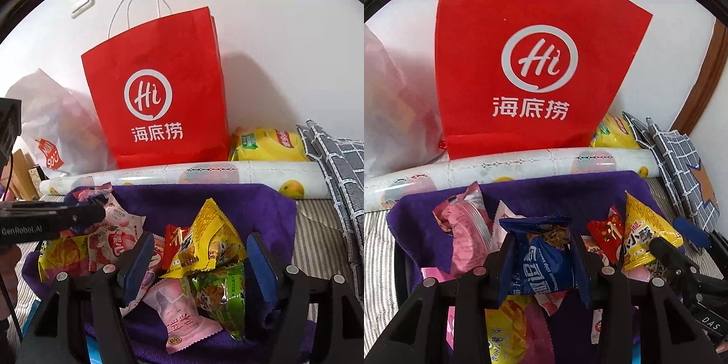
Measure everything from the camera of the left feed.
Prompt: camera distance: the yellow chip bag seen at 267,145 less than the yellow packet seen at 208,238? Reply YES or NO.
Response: NO

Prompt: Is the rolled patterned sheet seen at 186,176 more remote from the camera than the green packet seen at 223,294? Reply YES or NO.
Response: YES

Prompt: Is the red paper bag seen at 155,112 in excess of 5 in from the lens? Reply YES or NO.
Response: YES

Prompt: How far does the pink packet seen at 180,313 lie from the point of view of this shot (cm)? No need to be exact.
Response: I'd say 10 cm.

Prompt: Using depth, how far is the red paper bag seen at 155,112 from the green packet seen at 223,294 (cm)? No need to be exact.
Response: It comes to 25 cm.

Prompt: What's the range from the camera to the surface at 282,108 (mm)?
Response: Roughly 299 mm.

